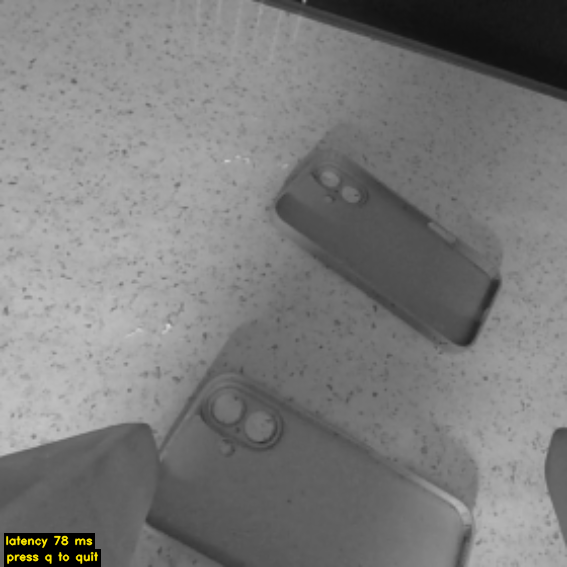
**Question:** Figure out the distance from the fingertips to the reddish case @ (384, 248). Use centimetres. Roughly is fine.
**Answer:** around 21 cm

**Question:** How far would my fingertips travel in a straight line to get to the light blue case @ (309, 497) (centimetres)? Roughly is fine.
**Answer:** around 14 cm

